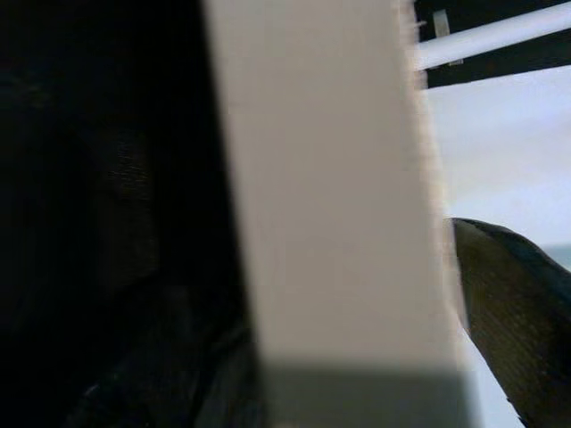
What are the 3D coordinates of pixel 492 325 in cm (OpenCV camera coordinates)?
(4.1, 2.3, 7.2)

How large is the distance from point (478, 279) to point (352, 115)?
45 mm

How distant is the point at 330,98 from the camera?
0.061 meters

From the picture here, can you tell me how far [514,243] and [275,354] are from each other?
66mm

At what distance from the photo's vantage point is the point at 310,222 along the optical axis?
0.060 m

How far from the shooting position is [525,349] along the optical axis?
6.5 cm

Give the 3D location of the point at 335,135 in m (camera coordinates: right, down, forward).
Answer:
(0.008, -0.012, 0.061)

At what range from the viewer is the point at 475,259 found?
0.077 meters

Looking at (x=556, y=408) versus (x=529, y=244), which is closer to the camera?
(x=556, y=408)

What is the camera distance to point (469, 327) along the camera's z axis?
0.266 feet

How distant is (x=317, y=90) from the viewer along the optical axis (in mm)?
61

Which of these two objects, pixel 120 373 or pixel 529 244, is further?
pixel 529 244

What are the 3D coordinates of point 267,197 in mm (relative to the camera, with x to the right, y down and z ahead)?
(-3, -2, 61)

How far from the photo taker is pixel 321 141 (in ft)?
0.199

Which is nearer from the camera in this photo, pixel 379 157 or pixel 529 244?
pixel 379 157

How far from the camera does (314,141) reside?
61mm

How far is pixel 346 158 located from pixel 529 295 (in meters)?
0.041

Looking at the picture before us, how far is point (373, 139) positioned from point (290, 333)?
3.6 centimetres

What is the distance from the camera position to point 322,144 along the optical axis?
61 millimetres
